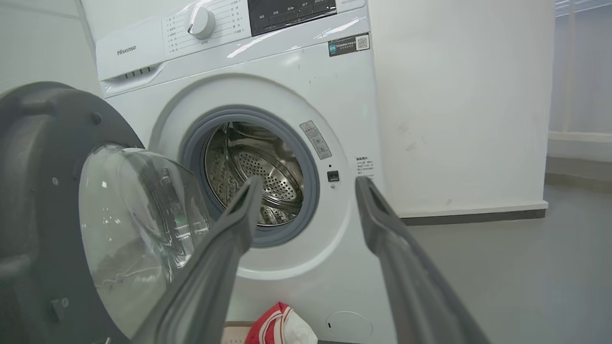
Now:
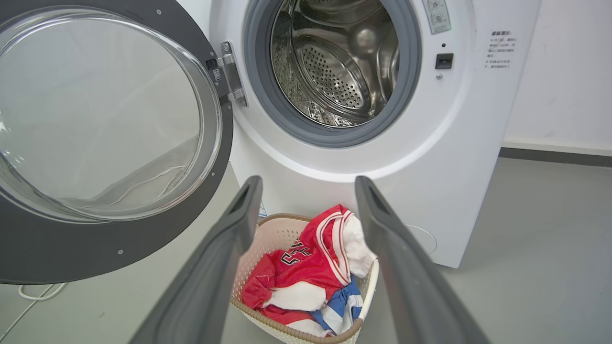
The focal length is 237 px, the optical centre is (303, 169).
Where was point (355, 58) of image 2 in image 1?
[282, 161]
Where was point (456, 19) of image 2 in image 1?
[333, 149]
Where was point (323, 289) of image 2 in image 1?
out of view
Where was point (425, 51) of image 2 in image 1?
[319, 170]
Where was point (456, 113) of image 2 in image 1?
[351, 212]
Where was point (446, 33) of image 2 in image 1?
[329, 158]
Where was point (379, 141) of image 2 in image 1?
[302, 238]
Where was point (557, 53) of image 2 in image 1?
[434, 142]
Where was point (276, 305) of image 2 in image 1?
out of view
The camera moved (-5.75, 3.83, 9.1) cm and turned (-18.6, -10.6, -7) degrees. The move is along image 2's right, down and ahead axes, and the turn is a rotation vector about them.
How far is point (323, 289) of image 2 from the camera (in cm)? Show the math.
Same point in image 1: out of view, so can't triangulate
Depth by eye ≈ 48.4 cm
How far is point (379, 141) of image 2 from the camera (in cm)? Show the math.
Same point in image 1: (302, 238)
Lens distortion: small
With the camera's turn undone = (302, 238) rotated by (18.6, 10.6, 7) degrees = (342, 162)
Disparity in x = 342 − 379 = -37 px
Pixels from centre = 342 − 303 = 39 px
Depth = (focal length × move right − pixels from centre × move ahead) / disparity = (237 × (-5.75) − 39 × 9.1) / (-37) = (-1362.75 − 354.9) / (-37) = -1717.65 / (-37) = 46.4 cm
